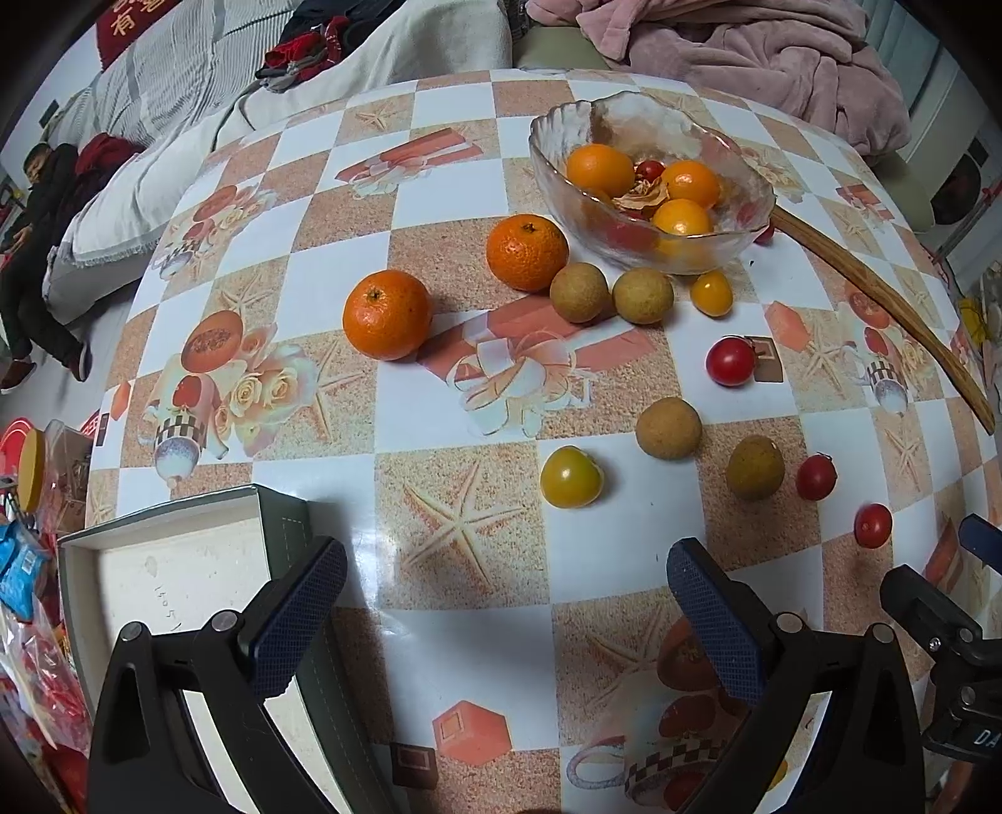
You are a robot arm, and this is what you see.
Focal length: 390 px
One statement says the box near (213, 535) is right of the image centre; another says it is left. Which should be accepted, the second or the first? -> the second
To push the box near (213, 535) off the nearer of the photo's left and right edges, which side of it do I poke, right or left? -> right
